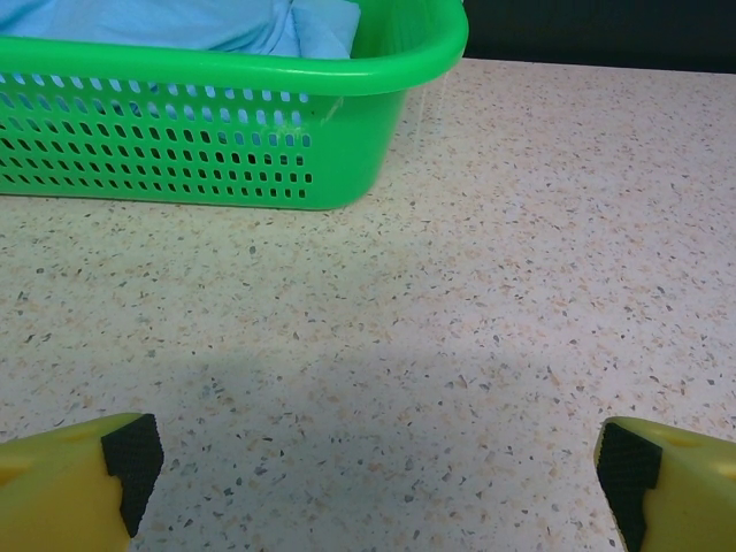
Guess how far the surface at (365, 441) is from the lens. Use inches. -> 6.6 in
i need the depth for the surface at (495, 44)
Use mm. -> 413 mm
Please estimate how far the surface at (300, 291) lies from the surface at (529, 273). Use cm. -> 11.7 cm
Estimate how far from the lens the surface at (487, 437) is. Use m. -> 0.172 m
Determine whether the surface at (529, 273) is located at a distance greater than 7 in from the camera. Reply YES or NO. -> YES
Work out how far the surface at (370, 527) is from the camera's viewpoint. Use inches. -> 5.9 in
